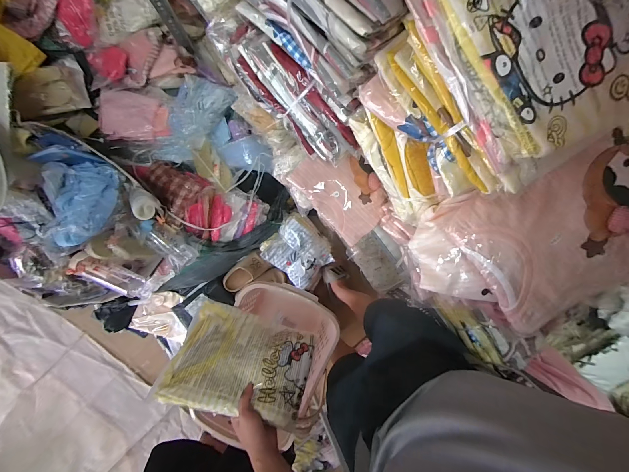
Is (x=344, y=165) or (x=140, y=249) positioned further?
(x=140, y=249)

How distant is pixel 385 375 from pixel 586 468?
1.142 feet

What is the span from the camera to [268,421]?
0.542 m

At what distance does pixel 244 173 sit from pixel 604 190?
0.955 meters

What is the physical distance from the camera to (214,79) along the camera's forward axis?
1036mm

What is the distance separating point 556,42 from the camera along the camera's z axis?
0.820ft

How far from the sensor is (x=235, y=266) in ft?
4.051

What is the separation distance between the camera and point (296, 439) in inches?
47.93

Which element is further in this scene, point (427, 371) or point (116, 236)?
point (116, 236)

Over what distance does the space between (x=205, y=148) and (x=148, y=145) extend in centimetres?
19.5

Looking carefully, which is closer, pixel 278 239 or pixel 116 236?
pixel 116 236

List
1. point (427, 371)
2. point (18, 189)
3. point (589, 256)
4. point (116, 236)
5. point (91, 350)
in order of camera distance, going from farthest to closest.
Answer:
point (91, 350)
point (116, 236)
point (18, 189)
point (427, 371)
point (589, 256)

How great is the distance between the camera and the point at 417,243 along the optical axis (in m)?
0.466

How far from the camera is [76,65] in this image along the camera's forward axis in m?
0.971

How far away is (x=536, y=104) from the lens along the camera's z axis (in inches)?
10.36

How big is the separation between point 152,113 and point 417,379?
1.130 meters

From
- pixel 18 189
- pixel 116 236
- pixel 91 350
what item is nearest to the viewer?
pixel 18 189

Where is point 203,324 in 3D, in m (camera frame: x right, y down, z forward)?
(-0.261, 0.208, 0.664)

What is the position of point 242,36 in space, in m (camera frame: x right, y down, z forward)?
(-0.115, -0.317, 0.449)

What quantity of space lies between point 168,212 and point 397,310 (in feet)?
2.685

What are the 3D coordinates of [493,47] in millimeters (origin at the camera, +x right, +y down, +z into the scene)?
(165, -173, 260)

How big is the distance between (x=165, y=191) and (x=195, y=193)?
0.104m

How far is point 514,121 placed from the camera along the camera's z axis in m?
0.271
